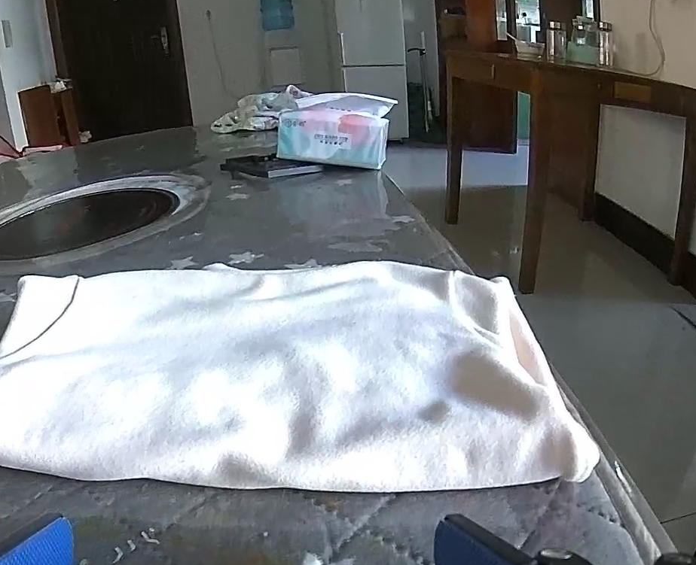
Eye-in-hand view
The range from the camera to point (300, 402) is 21 cm.
Point (154, 503) and point (385, 361) differ in depth, and the closer of them is point (154, 503).
Between point (331, 7) and point (163, 454), the one that lies farther from the camera is point (331, 7).
